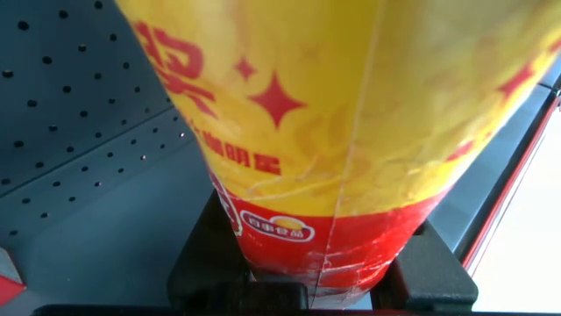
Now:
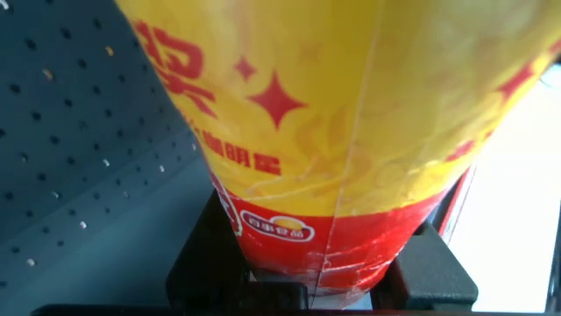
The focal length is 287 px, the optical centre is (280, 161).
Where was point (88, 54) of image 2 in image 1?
out of view
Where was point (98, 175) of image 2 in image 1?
[137, 120]
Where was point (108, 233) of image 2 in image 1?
[142, 181]
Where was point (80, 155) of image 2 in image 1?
[121, 96]
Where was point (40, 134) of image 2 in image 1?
[85, 68]
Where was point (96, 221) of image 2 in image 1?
[132, 167]
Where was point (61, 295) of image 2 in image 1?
[96, 233]
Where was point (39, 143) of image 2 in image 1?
[83, 77]
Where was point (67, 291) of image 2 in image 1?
[101, 230]
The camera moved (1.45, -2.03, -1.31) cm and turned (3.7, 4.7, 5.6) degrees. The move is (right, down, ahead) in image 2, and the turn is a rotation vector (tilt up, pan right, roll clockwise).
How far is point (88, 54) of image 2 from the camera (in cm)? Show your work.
Match in image 1: out of view, so can't triangulate
Estimated depth ≈ 22.3 cm
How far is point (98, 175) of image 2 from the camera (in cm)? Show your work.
Match in image 1: (137, 120)
Lens distortion: small
Without the rotation = (137, 120) rotated by (-3.7, -4.7, -5.6) degrees = (105, 153)
Shift in y = 153 − 175 = -22 px
Pixels from centre = 153 − 161 = -8 px
Depth = (focal length × move down − pixels from centre × move ahead) ÷ shift = (287 × (-2.03) − (-8) × (-1.31)) ÷ (-22) = (-582.61 − 10.48) ÷ (-22) = -593.09 ÷ (-22) = 27.0 cm
